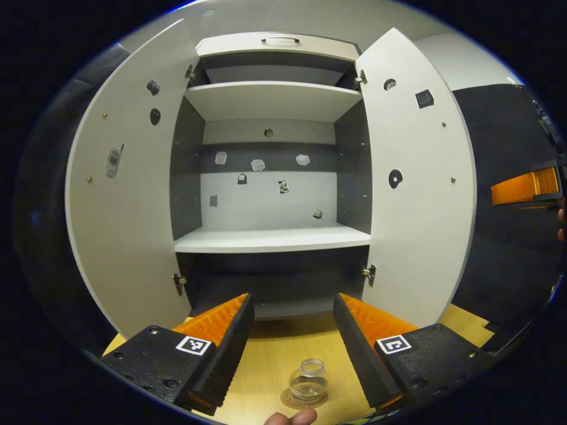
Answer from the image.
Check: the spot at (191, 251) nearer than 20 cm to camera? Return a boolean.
False

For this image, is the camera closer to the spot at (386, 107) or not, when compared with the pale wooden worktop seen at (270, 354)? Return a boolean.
True

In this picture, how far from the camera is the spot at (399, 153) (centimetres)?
About 28.8 cm.

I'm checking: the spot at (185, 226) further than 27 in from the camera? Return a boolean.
False

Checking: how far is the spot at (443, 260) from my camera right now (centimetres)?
Around 19.0 cm.

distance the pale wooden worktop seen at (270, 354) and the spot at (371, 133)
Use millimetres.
~671 mm

